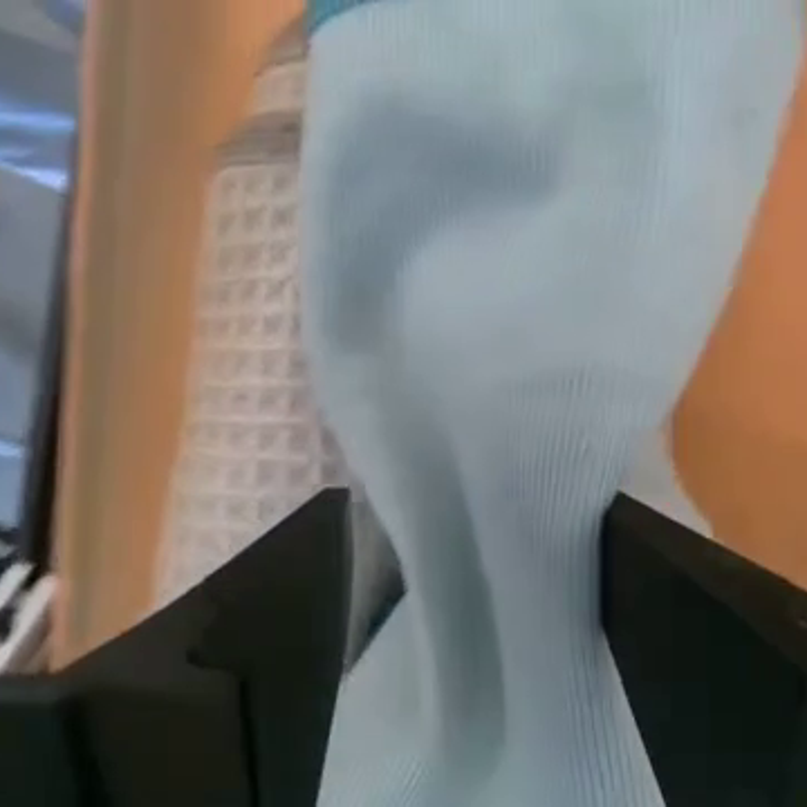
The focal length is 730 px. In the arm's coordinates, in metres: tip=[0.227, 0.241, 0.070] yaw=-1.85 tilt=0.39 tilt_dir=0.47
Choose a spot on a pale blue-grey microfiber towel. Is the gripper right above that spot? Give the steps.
Pale blue-grey microfiber towel: pixel (521, 292)
Spot straight below the gripper: (495, 524)
Error right in the image ≈ 0.003 m
Error up in the image ≈ 0.036 m
Image right, in the arm's axes = (cos(yaw), sin(yaw)) = (cos(-1.85), sin(-1.85)) = (-0.276, -0.961)
Image up, in the arm's axes = (-sin(yaw), cos(yaw)) = (0.961, -0.276)
Move = error right × image right + error up × image up = 0.003 × (-0.276, -0.961) + 0.036 × (0.961, -0.276) = (0.034, -0.013) m
Target = tip + move = (0.227, 0.241) + (0.034, -0.013) = (0.261, 0.228) m
Length of the move = √(0.034² + (-0.013)²) = 0.036 m
Lined up (within 0.02 m)? 0.036 ≥ 0.02, so no
